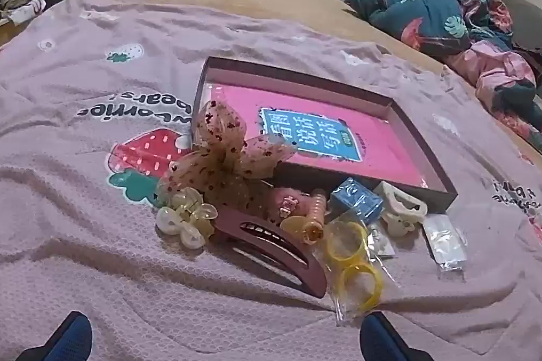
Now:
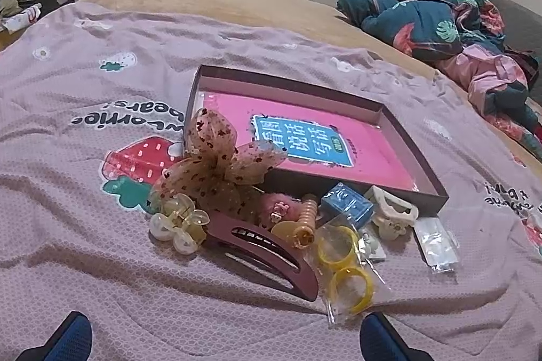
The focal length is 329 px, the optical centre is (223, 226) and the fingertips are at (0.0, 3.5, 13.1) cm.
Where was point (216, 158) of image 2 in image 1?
[225, 151]
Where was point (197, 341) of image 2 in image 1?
[204, 338]
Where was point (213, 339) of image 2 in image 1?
[221, 336]
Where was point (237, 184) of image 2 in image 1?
[246, 178]
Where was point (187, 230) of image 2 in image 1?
[195, 224]
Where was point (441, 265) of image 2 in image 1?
[450, 263]
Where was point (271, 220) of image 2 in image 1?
[280, 215]
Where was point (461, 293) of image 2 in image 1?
[469, 292]
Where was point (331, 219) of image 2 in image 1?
[340, 214]
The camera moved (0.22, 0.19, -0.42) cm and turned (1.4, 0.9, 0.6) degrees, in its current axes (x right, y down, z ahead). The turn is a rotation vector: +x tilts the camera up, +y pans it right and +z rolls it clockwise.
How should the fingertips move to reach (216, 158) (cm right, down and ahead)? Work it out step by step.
Match in image 1: (225, 151)
Lens distortion: small
Without the rotation = (225, 151) rotated by (-1.4, -0.9, -0.6) degrees = (219, 159)
Disparity in x = 219 − 216 = 3 px, too small to triangulate
Depth by eye ≈ 25.4 cm
Right of the camera ≈ -0.6 cm
Down from the camera ≈ -5.4 cm
From the fingertips = (right, down, depth) − fingertips = (-0.6, -5.4, 25.4) − (0.0, 3.5, 13.1) = (-0.6, -8.9, 12.3) cm
Is that point where the fingertips would close? no
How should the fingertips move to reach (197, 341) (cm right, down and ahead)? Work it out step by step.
Match in image 1: (204, 338)
Lens distortion: small
Without the rotation = (204, 338) rotated by (-1.4, -0.9, -0.6) degrees = (200, 347)
Disparity in y = 347 − 341 = 6 px, too small to triangulate
Depth by eye ≈ 20.5 cm
Right of the camera ≈ -1.7 cm
Down from the camera ≈ 7.5 cm
From the fingertips = (right, down, depth) − fingertips = (-1.7, 7.5, 20.5) − (0.0, 3.5, 13.1) = (-1.7, 4.0, 7.4) cm
Is that point where the fingertips would close? no
